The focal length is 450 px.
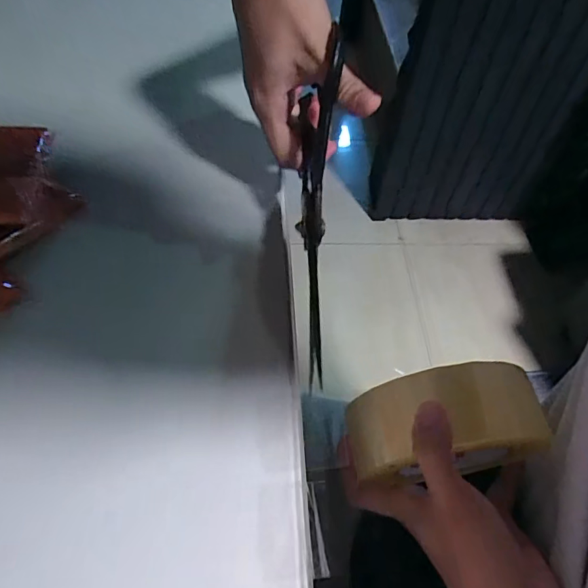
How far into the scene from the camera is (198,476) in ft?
0.84

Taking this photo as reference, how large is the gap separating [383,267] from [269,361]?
3.739 ft

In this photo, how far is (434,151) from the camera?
52.44 inches

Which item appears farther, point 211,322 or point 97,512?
point 211,322

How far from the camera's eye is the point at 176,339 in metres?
0.31

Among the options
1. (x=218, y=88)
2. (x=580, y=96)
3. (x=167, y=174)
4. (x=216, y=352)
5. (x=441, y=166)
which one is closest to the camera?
(x=216, y=352)

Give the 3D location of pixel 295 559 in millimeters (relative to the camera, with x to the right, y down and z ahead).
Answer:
(1, 138, 232)

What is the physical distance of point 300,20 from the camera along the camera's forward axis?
296mm

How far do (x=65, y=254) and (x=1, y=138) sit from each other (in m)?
0.12

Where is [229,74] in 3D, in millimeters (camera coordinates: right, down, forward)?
(-68, -232, 490)

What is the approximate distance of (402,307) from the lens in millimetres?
1389

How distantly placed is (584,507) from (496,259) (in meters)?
1.26

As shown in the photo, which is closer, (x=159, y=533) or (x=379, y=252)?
(x=159, y=533)

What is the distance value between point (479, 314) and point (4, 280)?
1.29 m

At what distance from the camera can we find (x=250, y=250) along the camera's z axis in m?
0.36

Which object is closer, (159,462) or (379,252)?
(159,462)

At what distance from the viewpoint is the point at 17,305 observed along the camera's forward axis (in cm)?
31.7

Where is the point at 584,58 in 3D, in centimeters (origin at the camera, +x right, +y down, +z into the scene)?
(70.1, -56.8, 109.8)

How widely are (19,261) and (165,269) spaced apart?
10.0 centimetres

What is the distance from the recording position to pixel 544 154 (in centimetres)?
129.1

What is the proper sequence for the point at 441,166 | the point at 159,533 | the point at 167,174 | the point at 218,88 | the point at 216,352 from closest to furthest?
the point at 159,533 < the point at 216,352 < the point at 167,174 < the point at 218,88 < the point at 441,166

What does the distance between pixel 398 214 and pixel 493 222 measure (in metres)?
0.31

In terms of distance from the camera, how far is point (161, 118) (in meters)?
0.44
